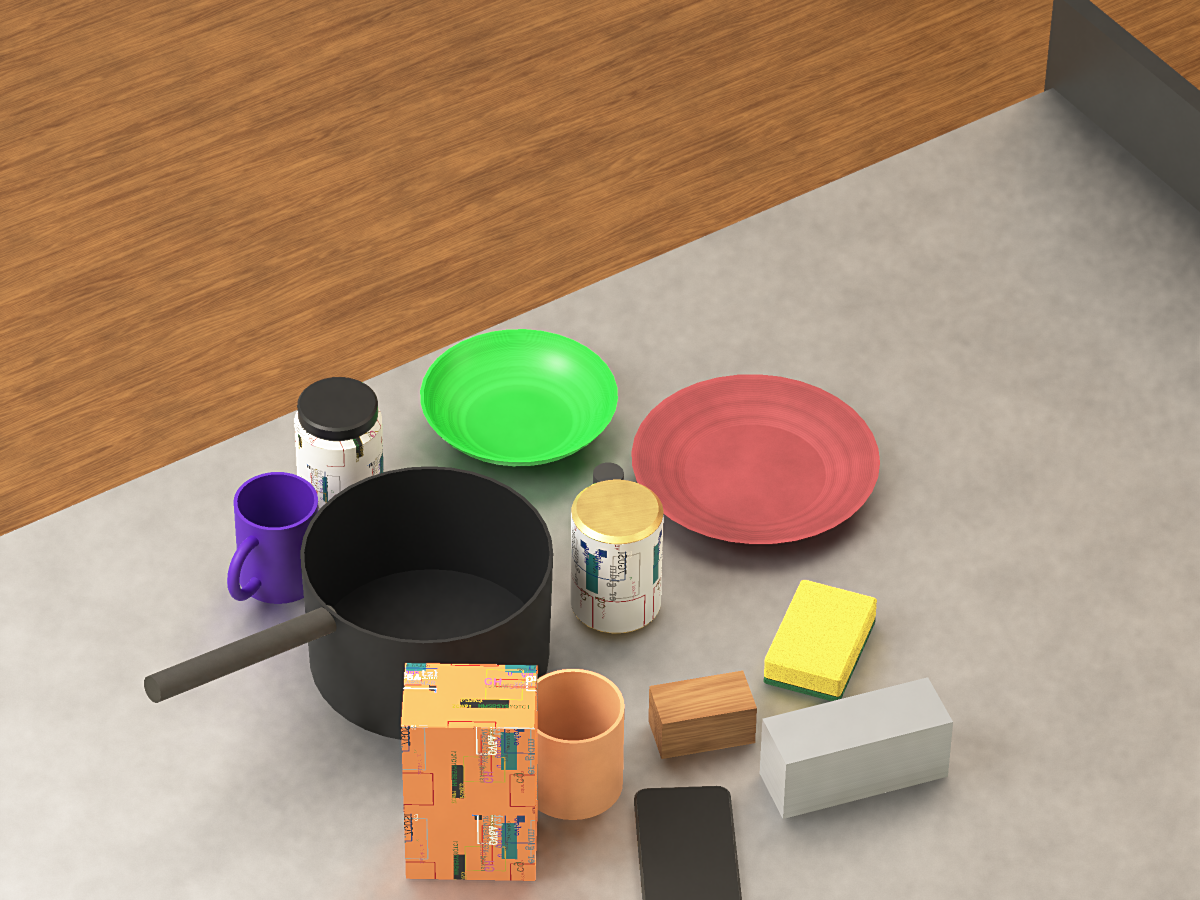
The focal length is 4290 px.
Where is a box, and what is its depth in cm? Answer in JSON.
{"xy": [470, 771], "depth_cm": 321.0}
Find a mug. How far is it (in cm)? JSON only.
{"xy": [270, 537], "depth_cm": 346.0}
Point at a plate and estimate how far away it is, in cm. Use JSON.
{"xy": [756, 458], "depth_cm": 363.9}
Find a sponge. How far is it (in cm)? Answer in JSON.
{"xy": [820, 640], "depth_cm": 344.8}
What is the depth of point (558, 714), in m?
3.368
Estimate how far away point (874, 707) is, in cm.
334.6
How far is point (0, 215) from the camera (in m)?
5.121
